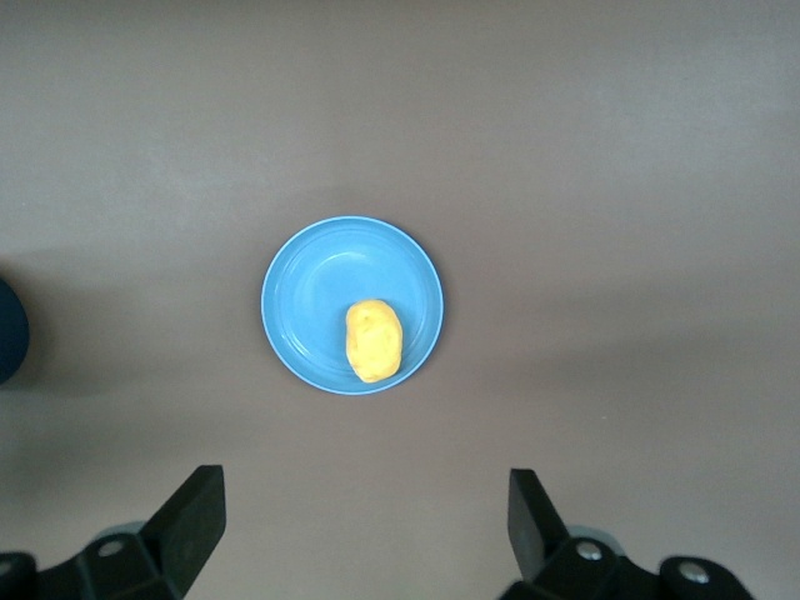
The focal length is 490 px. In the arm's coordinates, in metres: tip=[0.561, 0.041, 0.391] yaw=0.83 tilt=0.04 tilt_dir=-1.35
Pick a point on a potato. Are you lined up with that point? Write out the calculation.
Potato: at (373, 324)
Where the gripper would land: (397, 305)
Gap right in the image ≈ -0.024 m
Gap up in the image ≈ -0.014 m
Image right, in the arm's axes = (cos(yaw), sin(yaw)) = (cos(0.83), sin(0.83)) = (0.675, 0.738)
Image up, in the arm's axes = (-sin(yaw), cos(yaw)) = (-0.738, 0.675)
Move = gap right × image right + gap up × image up = -0.024 × (0.675, 0.738) + (-0.014) × (-0.738, 0.675) = (-0.006, -0.027) m
New position = tip + move = (0.561, 0.041) + (-0.006, -0.027) = (0.555, 0.014) m
Distance to move = √((-0.006)² + (-0.027)²) = 0.028 m
Lined up (within 0.02 m)? 0.028 ≥ 0.02, so no
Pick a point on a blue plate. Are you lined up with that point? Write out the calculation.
Blue plate: at (343, 261)
Where the gripper would land: (397, 305)
Gap right in the image ≈ -0.059 m
Gap up in the image ≈ 0.050 m
Image right, in the arm's axes = (cos(yaw), sin(yaw)) = (cos(0.83), sin(0.83)) = (0.675, 0.738)
Image up, in the arm's axes = (-sin(yaw), cos(yaw)) = (-0.738, 0.675)
Move = gap right × image right + gap up × image up = -0.059 × (0.675, 0.738) + 0.050 × (-0.738, 0.675) = (-0.077, -0.010) m
New position = tip + move = (0.561, 0.041) + (-0.077, -0.010) = (0.484, 0.031) m
Distance to move = √((-0.077)² + (-0.010)²) = 0.078 m
Lined up (within 0.02 m)? 0.078 ≥ 0.02, so no
